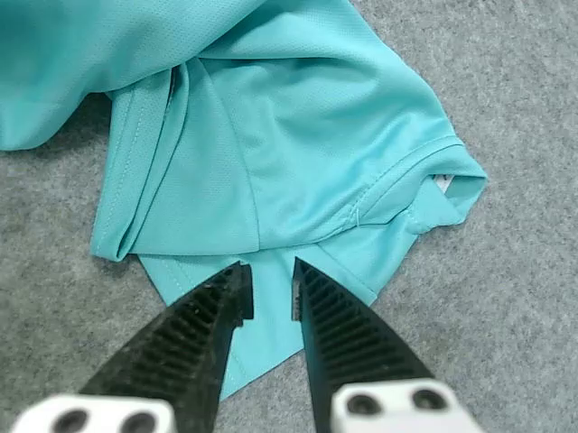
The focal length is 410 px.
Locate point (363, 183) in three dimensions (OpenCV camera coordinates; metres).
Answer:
(0.045, -0.015, 0.227)

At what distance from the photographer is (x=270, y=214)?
217 millimetres

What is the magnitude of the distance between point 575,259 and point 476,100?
11.6 cm

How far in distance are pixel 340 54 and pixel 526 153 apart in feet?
0.426

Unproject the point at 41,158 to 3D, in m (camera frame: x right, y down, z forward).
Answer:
(-0.118, -0.026, 0.202)

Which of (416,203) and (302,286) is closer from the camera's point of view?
(302,286)

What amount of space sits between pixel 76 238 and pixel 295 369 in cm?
13.0

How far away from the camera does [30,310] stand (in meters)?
0.196

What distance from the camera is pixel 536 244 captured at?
0.248 m

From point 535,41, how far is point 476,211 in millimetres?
117

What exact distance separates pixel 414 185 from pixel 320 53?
9.0cm

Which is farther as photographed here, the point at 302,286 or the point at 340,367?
the point at 302,286

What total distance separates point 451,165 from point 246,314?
165mm

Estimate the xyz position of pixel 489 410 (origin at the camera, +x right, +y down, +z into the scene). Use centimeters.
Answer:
(11.9, 11.5, 23.6)

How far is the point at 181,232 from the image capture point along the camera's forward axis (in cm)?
20.8

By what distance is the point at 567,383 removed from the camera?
0.247m

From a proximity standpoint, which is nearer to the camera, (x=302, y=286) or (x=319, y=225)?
(x=302, y=286)

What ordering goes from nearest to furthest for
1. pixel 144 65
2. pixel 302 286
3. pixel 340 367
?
pixel 340 367, pixel 302 286, pixel 144 65

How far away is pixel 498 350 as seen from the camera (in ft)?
0.786

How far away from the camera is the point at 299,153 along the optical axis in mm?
221

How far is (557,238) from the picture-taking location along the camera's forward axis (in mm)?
251

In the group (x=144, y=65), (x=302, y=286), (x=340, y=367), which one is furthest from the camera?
(x=144, y=65)

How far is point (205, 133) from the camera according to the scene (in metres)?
0.213
